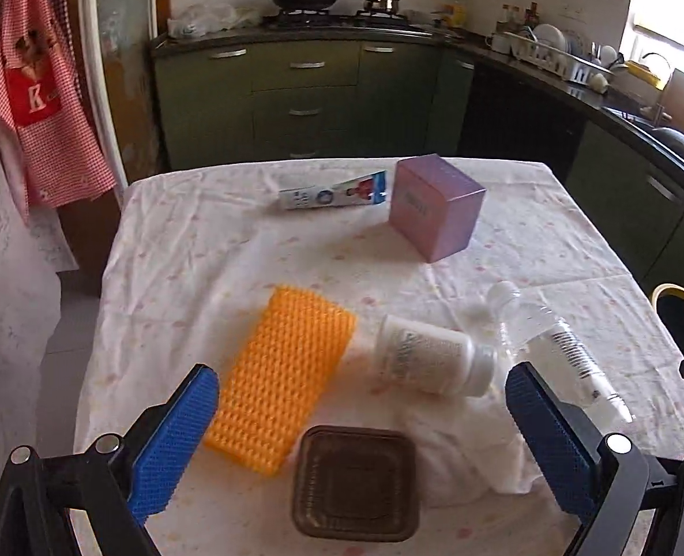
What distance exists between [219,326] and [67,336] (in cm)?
112.9

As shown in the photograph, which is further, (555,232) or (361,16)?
(361,16)

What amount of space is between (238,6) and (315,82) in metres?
0.710

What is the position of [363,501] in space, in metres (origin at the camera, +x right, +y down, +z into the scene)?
(0.012, 0.140, 0.190)

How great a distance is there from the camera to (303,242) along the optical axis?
14.10 inches

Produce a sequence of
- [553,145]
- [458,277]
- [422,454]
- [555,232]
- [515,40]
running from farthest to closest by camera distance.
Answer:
[515,40] → [553,145] → [555,232] → [458,277] → [422,454]

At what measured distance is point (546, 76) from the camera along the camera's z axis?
38.54 inches

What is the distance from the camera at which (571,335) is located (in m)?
0.205

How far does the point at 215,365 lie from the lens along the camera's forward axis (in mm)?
251

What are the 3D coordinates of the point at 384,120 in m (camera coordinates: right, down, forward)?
(0.200, -0.748, 1.568)

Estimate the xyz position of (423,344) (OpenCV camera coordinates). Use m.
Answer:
(0.053, 0.043, 0.225)

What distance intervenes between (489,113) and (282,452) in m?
1.393

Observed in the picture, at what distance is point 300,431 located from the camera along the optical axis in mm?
206

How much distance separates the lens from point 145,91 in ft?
3.557

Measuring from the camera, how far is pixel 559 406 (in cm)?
7.6

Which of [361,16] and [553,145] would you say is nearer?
[553,145]

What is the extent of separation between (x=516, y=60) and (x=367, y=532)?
5.377ft

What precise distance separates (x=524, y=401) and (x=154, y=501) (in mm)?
103

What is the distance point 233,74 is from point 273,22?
47.2cm

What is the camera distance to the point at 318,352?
0.792 ft

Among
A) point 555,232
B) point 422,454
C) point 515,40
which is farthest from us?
point 515,40

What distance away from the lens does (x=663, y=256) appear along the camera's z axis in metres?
0.634

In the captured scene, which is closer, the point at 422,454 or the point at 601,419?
the point at 601,419
